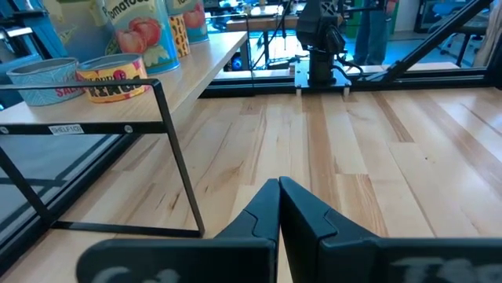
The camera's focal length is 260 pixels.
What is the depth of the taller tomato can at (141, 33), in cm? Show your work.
Actual size ~ 6.3 cm
Opposite edges: (117, 40), (169, 27)
Size in pixels = sqrt((169 - 117)**2 + (40 - 27)**2) = 54 px
Distance from the camera = focal length * actual size / size in pixels = 260 * 6.3 / 54 = 30.3 cm
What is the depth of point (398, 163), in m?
0.36
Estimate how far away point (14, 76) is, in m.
0.25
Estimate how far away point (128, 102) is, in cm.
24.6
